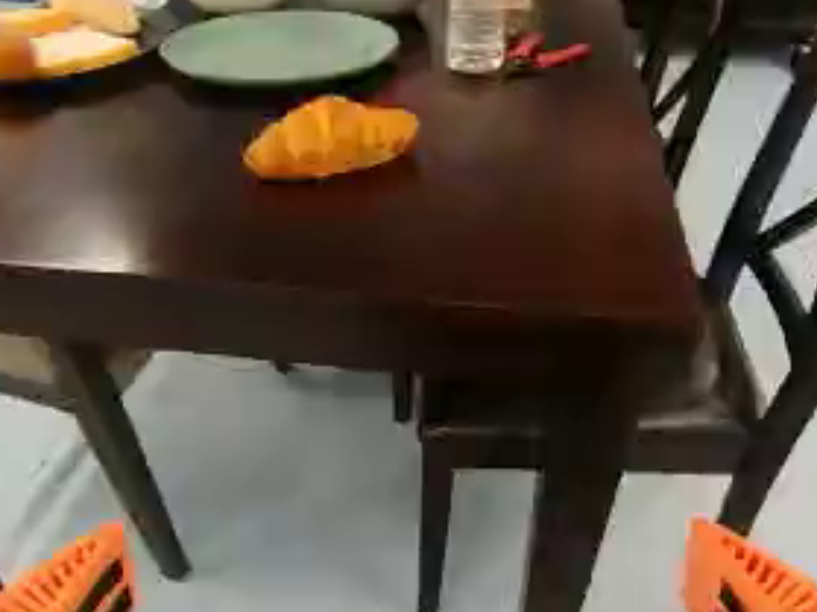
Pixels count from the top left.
1. Camera-to-table at [1, 194] range? A rough figure will do. Reply in plain English.
Seen from the camera, the table at [1, 194] lies at a depth of 514 mm.
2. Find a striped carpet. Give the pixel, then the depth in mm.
I can't find the striped carpet in this picture.
3. Give the pixel coordinates of a plate.
[279, 48]
4. Where in the image do you see the croissant, and how far from the camera (in mm)?
[329, 139], 522 mm
